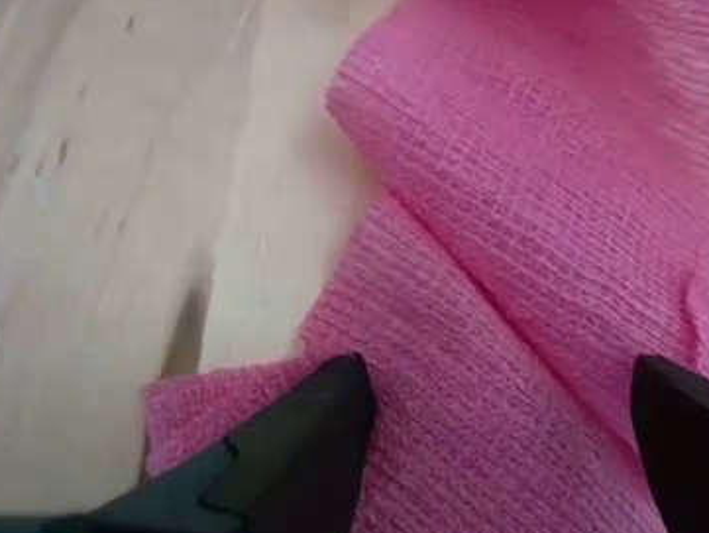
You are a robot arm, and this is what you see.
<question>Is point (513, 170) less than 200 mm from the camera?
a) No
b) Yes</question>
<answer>b) Yes</answer>
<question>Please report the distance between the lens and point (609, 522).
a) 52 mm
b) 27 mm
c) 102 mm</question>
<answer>c) 102 mm</answer>
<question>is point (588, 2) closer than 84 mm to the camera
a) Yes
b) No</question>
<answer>b) No</answer>
